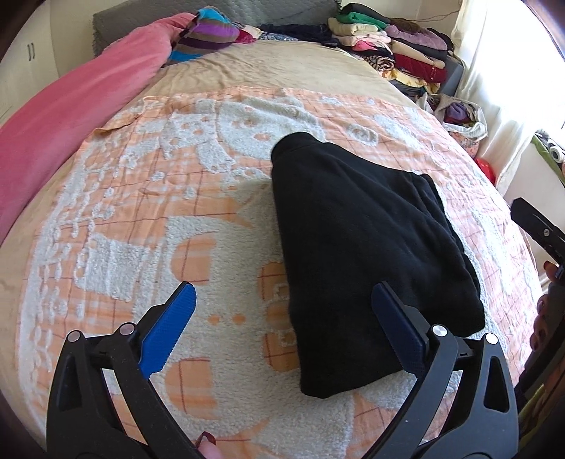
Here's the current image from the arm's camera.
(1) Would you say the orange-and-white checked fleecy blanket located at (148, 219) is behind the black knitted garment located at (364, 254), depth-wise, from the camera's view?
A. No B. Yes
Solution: B.
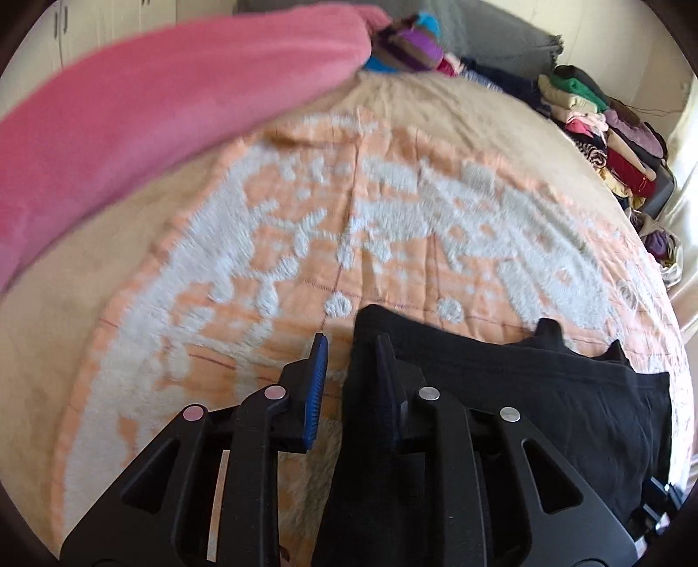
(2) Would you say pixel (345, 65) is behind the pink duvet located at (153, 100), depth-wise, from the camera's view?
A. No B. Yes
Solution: B.
